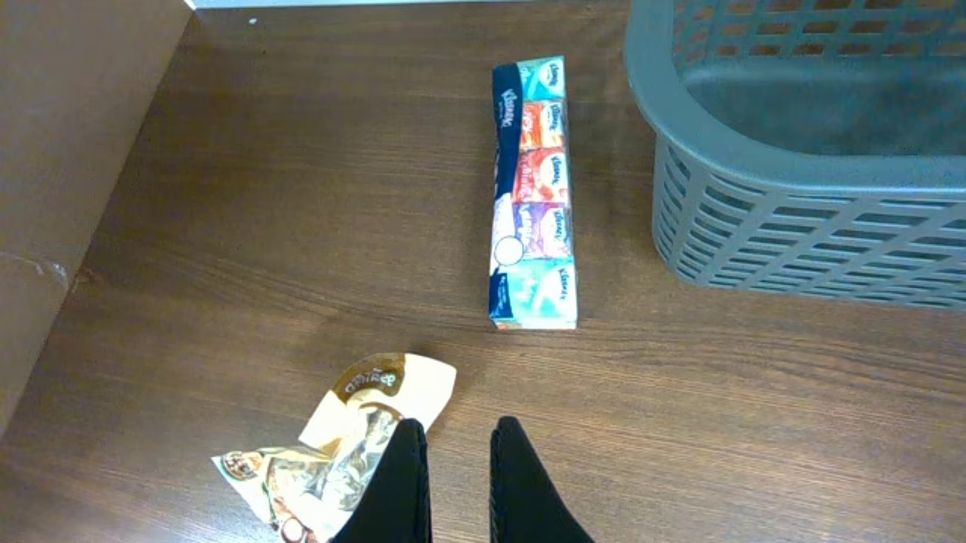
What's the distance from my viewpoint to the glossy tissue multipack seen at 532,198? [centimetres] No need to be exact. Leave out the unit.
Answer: 44
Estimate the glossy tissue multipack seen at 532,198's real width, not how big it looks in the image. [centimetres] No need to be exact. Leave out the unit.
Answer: 7
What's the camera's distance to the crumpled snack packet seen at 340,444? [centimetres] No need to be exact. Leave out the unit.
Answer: 41
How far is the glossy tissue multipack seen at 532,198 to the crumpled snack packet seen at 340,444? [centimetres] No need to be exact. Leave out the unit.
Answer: 27
